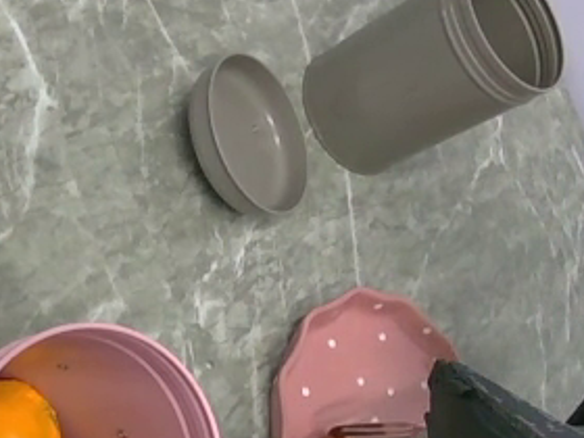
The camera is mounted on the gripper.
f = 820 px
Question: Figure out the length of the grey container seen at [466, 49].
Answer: approx. 182 millimetres

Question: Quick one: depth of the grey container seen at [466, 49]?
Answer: approx. 513 millimetres

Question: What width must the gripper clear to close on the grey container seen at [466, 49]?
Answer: approx. 95 millimetres

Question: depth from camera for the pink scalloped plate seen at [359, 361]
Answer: approx. 576 millimetres

